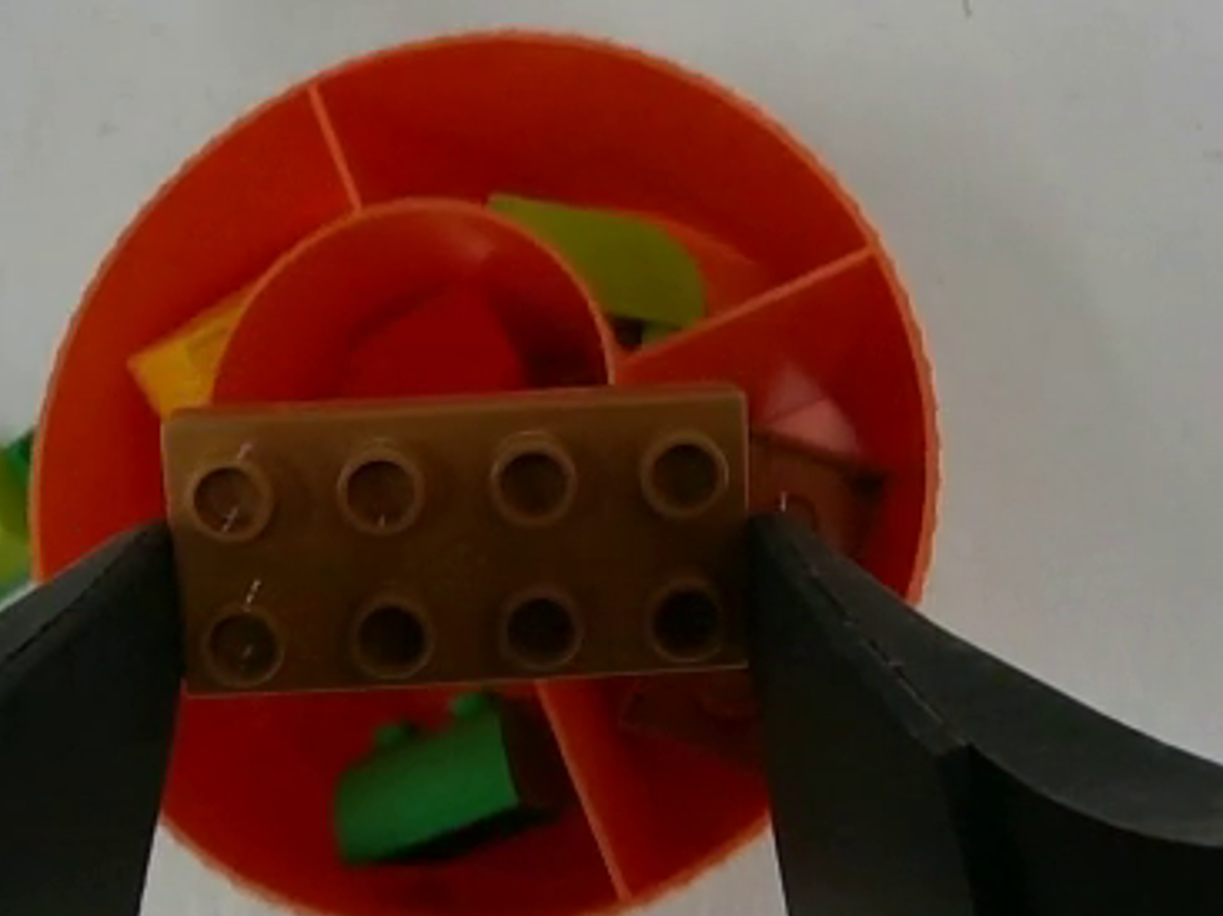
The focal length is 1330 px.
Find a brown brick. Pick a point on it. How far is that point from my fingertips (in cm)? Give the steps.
Where the fingertips would meet: at (468, 551), depth ≈ 14.9 cm
Brown brick: at (442, 469), depth ≈ 14.0 cm
Ahead = object depth − fingertip depth = 14.0 − 14.9 = -0.9 cm
Right of the fingertips ≈ -0.2 cm
Down from the fingertips ≈ -1.0 cm
Distance = √(ahead² + right² + down²) = √((-0.9)² + (-0.2)² + (-1.0)²) = 1.4 cm
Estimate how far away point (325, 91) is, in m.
0.24
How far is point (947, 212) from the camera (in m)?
0.30
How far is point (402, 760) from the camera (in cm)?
22.6
